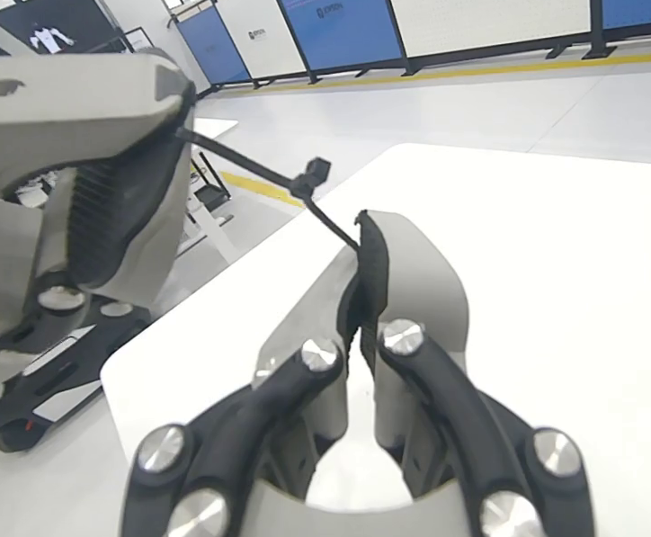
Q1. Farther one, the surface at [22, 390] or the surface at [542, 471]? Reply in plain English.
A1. It's the surface at [22, 390].

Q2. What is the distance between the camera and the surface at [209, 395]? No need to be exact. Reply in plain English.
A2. Estimated at 44 centimetres.

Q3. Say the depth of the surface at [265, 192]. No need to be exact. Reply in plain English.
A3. Roughly 235 centimetres.

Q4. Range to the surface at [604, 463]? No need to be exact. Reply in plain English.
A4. Approximately 24 centimetres.

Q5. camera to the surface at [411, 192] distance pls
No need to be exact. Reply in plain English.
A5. 57 centimetres.

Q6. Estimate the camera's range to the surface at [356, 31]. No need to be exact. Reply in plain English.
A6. I'd say 297 centimetres.

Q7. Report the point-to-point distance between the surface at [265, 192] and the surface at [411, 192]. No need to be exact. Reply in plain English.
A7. Close to 187 centimetres.

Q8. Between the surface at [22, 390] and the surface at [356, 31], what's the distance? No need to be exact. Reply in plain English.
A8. My estimate is 294 centimetres.

